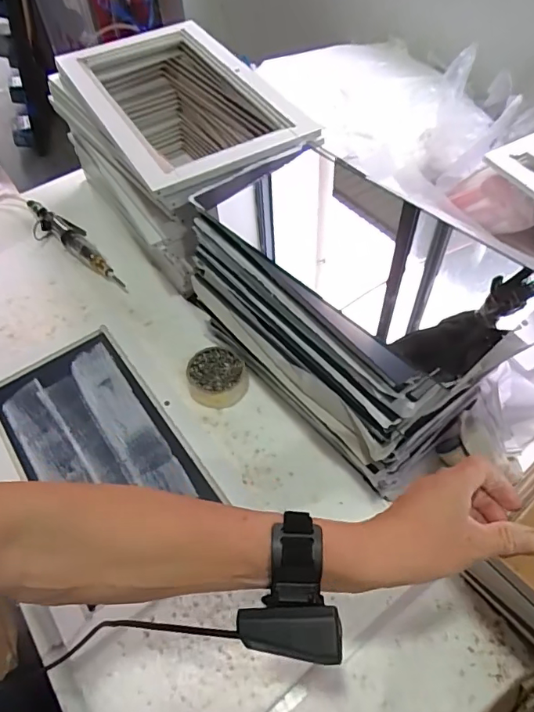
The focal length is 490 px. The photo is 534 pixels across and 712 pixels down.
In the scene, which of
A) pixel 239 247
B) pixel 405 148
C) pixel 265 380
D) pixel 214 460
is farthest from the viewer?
pixel 405 148

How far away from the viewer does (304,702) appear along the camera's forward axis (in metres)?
0.505

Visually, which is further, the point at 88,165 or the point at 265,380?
the point at 88,165

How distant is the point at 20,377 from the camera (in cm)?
74.4

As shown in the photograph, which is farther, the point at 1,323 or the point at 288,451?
the point at 1,323

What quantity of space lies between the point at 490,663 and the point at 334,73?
1.179 meters

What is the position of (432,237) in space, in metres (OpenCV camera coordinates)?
(0.522, -0.374, 1.537)

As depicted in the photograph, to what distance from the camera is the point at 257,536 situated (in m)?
0.347

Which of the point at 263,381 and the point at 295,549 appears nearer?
the point at 295,549

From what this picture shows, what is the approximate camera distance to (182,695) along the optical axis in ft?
1.686

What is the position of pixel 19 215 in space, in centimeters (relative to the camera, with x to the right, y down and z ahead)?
(-52.3, -29.7, 103.0)

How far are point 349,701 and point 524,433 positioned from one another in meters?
0.402

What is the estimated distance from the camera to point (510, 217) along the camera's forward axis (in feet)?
2.677

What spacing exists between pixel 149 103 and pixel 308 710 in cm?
106.7

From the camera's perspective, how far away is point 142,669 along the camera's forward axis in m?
0.529

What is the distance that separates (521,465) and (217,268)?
1.605 ft

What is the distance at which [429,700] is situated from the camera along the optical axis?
49.5 centimetres

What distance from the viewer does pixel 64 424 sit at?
2.282 feet

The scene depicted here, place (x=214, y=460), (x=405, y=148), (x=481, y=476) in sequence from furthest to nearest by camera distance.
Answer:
(x=405, y=148), (x=214, y=460), (x=481, y=476)

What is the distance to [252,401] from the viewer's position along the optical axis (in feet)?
2.340

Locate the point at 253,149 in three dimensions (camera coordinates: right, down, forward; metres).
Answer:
(-0.019, -0.290, 0.686)

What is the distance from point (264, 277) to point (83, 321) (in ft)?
1.315

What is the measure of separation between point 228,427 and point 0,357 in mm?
412
